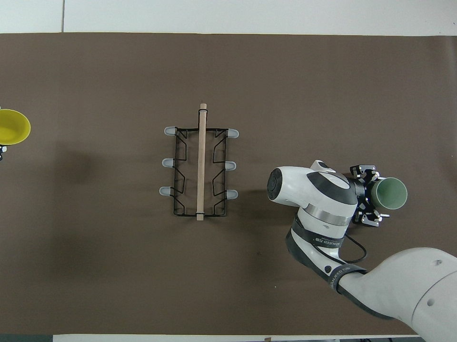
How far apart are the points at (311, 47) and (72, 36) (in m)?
0.659
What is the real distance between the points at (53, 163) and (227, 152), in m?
0.457
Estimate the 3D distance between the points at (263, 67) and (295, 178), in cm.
37.9
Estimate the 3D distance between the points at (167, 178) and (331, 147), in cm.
44.1
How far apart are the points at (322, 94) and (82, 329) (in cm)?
87.1
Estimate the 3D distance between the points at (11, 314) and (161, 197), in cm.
46.9
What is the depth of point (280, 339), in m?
0.811
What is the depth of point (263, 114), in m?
0.879
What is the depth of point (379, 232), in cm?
83.9
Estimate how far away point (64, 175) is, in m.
0.848
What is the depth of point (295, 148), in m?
0.867
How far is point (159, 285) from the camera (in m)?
0.822
